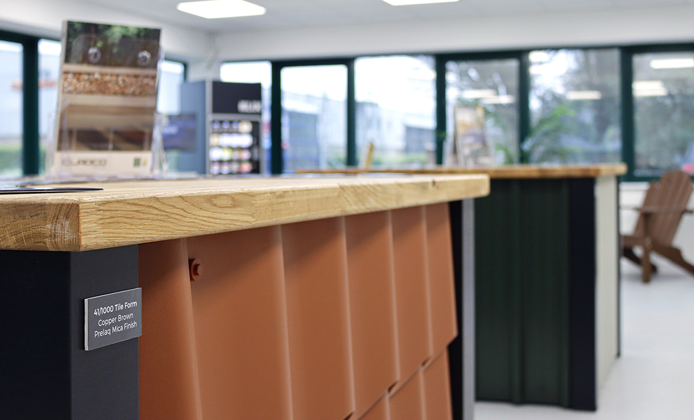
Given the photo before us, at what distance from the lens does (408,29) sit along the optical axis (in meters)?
8.41

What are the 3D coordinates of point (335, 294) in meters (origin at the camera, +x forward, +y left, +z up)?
(1.02, 0.02, -0.12)

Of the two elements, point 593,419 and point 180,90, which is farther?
point 180,90

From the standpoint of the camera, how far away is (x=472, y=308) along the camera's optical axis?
187 cm

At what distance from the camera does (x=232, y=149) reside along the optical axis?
845 cm

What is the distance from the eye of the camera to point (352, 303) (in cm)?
112

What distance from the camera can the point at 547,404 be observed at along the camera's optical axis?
9.23 ft

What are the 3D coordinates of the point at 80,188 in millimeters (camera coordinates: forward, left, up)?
(722, 280, 22)

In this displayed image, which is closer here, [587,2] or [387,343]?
[387,343]

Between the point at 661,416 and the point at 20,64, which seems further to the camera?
the point at 20,64

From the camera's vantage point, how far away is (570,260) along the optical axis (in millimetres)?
2768

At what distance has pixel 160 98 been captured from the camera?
359 inches

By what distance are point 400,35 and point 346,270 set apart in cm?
776

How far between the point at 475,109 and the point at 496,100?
14.4ft

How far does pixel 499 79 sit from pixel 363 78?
5.77 ft

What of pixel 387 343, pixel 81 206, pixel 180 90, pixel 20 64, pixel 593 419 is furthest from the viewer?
pixel 180 90

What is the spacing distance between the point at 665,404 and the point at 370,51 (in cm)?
651

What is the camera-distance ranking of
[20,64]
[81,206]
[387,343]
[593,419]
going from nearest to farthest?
[81,206], [387,343], [593,419], [20,64]

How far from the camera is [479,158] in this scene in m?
4.25

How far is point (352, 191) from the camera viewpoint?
1.00 meters

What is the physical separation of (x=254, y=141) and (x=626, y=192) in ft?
14.6

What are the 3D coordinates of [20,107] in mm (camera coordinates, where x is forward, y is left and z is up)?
(7250, 3439, 1077)

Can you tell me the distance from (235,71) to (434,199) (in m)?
8.56
